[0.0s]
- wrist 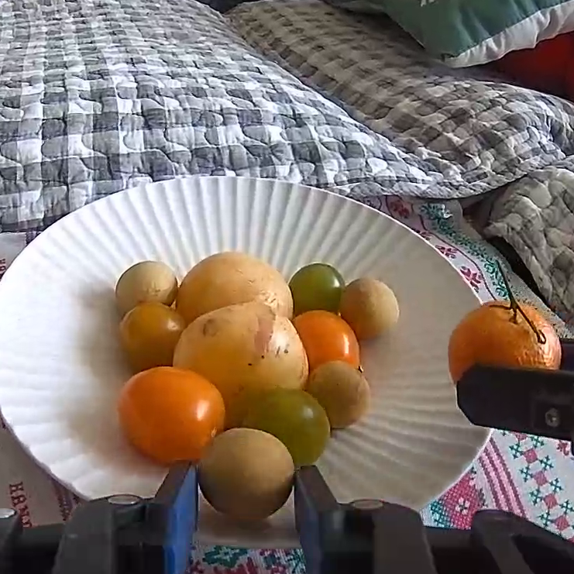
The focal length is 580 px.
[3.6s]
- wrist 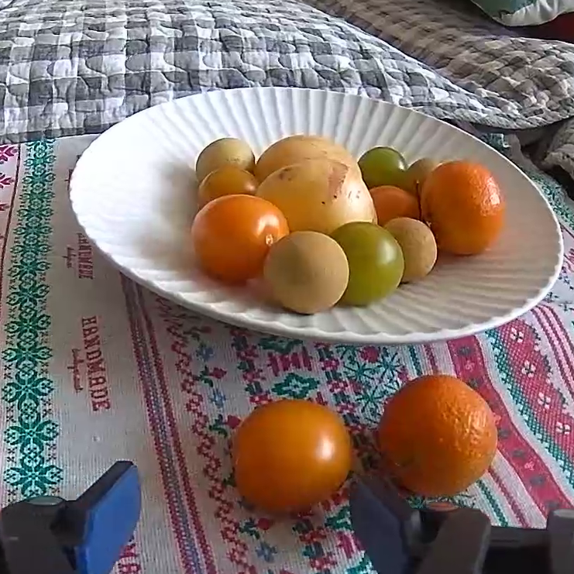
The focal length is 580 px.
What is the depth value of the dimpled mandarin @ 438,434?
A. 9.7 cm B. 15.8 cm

B

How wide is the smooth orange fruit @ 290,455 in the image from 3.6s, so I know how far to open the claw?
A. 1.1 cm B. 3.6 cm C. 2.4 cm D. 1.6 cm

B

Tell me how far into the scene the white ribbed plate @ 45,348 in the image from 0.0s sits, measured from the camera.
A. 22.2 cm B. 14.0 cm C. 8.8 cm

A

